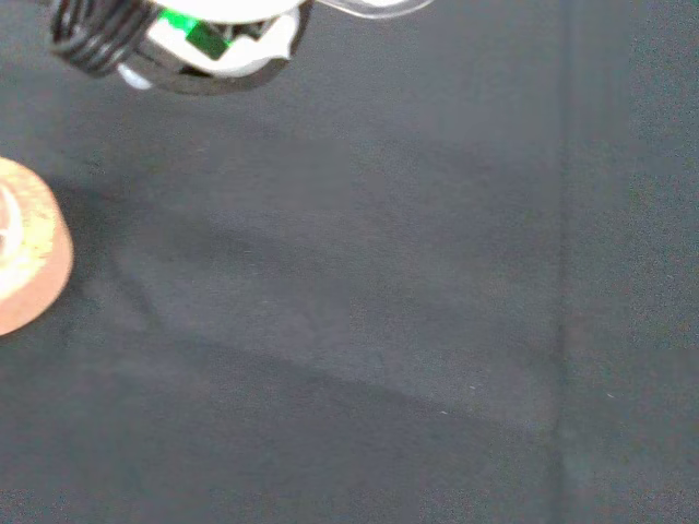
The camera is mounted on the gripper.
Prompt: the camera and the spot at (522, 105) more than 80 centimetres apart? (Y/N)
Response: N

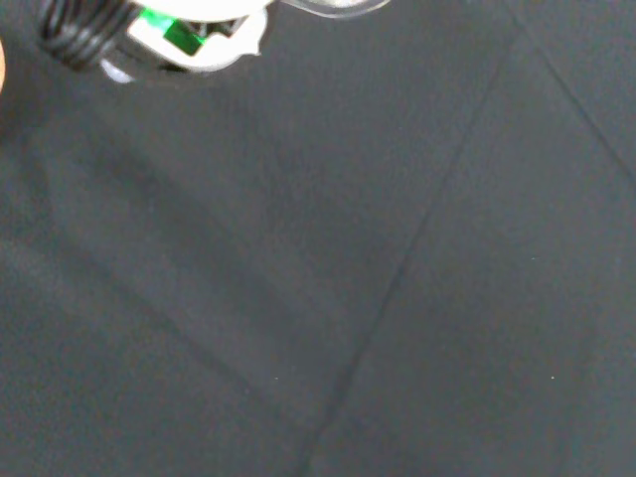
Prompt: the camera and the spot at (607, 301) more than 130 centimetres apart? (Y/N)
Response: N

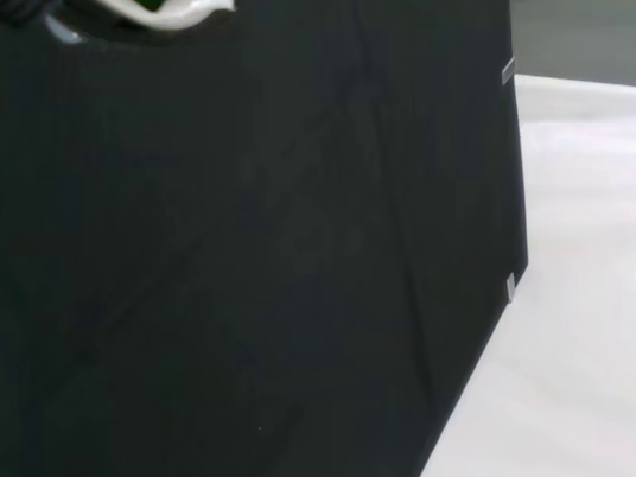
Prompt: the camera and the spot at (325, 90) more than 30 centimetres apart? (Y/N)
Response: Y

